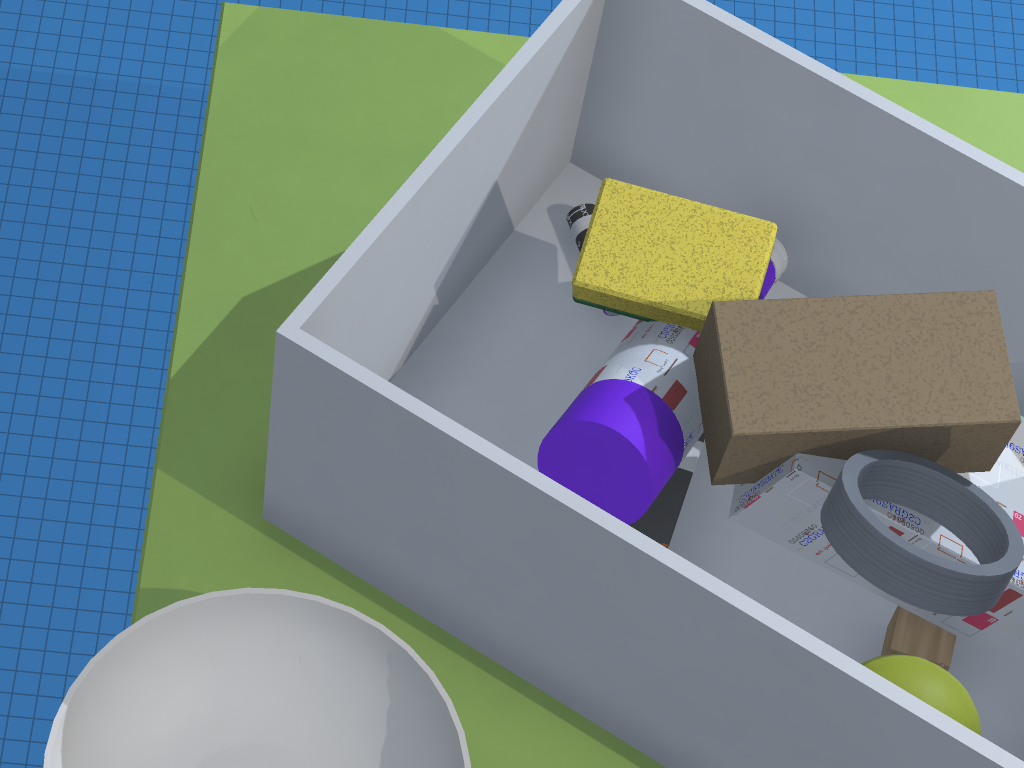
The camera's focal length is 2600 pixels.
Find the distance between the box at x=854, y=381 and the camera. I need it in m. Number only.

1.22

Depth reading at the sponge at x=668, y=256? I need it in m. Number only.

1.28

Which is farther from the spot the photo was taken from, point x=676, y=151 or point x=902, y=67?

point x=902, y=67

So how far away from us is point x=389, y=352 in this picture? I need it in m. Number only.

1.35

